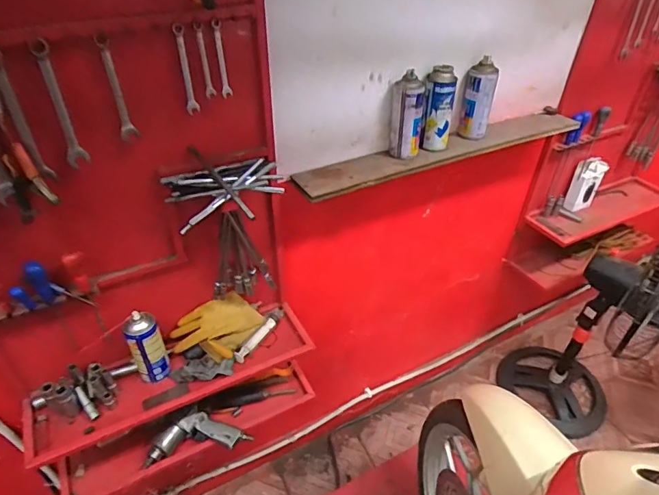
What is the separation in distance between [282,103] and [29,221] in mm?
449

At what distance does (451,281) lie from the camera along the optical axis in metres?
1.501

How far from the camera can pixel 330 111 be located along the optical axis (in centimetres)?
91.4

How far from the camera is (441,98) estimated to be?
968 mm

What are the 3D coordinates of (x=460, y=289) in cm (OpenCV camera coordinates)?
(44.1, 14.3, 154.7)

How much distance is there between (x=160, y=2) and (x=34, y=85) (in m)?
0.224

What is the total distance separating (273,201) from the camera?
92.7 centimetres

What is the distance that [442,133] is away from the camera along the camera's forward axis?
1.005 meters

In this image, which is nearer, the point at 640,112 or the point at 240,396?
the point at 240,396

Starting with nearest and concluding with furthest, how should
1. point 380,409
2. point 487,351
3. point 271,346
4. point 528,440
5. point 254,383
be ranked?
point 528,440 → point 271,346 → point 254,383 → point 380,409 → point 487,351

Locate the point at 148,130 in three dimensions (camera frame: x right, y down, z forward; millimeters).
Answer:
(-299, -194, 765)

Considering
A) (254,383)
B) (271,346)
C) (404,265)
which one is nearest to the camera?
(271,346)

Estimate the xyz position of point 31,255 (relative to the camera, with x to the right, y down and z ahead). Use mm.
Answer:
(-470, 12, 730)

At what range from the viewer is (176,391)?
0.950m

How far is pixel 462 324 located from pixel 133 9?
142.3cm

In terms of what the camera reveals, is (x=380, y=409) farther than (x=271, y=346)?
Yes

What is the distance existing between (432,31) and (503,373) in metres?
1.331

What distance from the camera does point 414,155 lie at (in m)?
0.998

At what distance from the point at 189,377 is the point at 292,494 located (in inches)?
29.27

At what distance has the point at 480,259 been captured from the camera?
1.500m

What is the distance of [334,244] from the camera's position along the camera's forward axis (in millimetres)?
1113

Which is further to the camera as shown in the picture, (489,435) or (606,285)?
(606,285)

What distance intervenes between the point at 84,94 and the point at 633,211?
1601 millimetres
